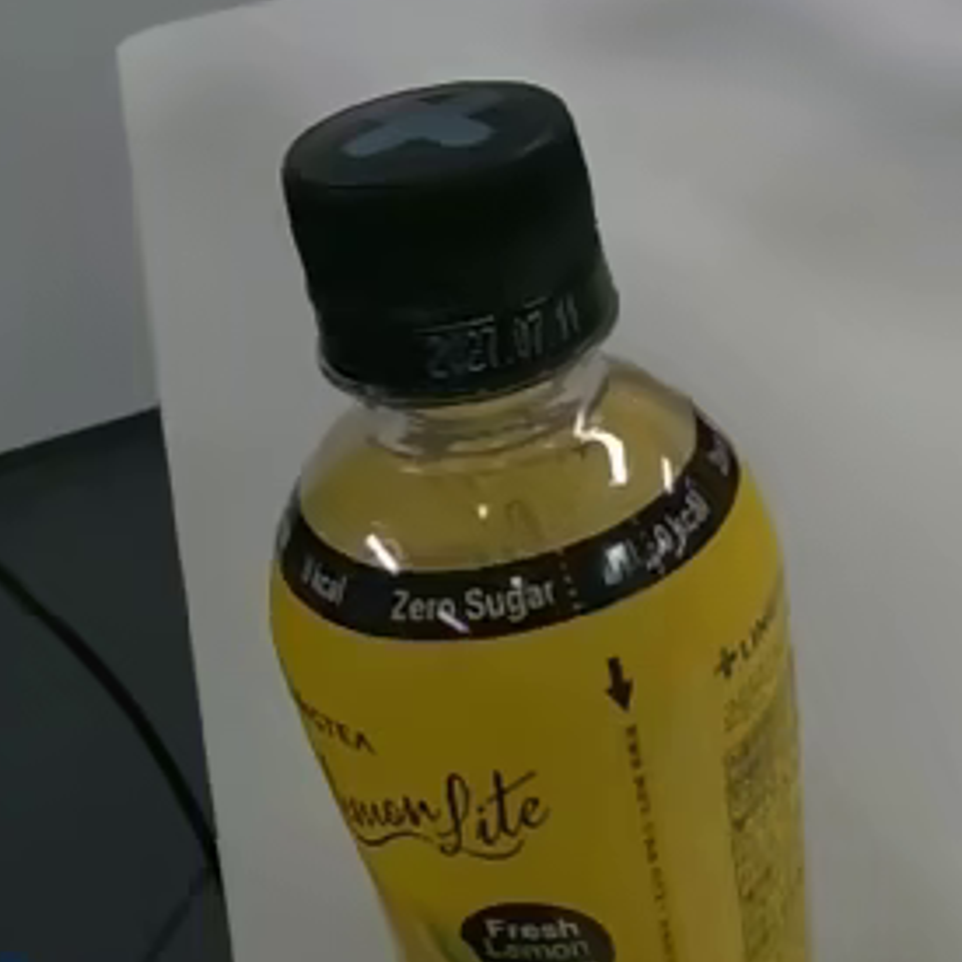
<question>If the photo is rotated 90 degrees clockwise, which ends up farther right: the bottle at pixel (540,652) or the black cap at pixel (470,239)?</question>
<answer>The black cap</answer>
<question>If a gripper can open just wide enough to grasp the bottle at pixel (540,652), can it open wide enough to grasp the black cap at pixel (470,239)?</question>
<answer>Yes</answer>
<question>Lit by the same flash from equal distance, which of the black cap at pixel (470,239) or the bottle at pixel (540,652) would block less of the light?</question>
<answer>The black cap</answer>
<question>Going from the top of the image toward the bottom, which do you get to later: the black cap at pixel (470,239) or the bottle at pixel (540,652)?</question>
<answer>The bottle</answer>
